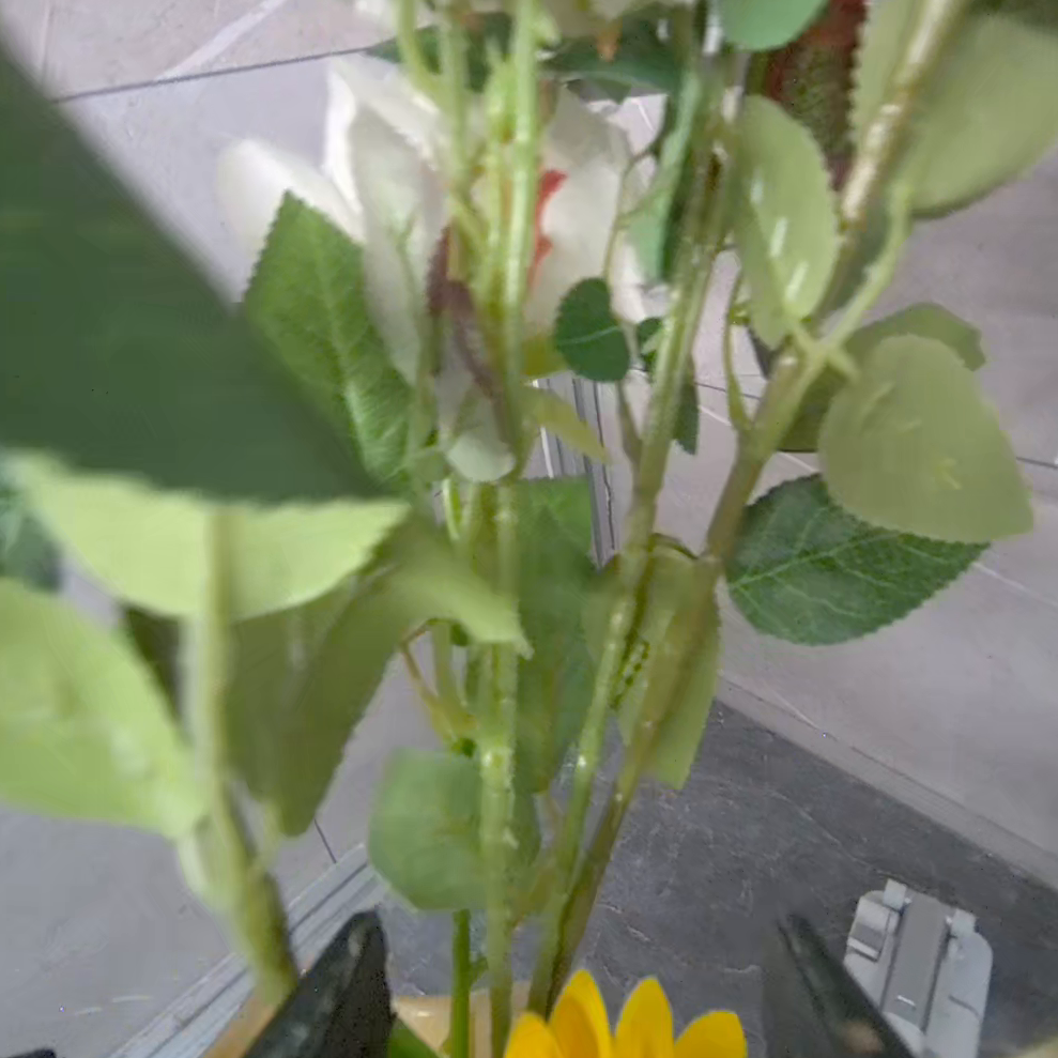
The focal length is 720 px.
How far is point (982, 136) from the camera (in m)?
0.11
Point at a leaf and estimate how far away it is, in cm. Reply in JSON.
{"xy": [826, 575], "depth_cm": 13.5}
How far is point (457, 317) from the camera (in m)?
0.12
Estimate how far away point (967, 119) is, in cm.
10.8
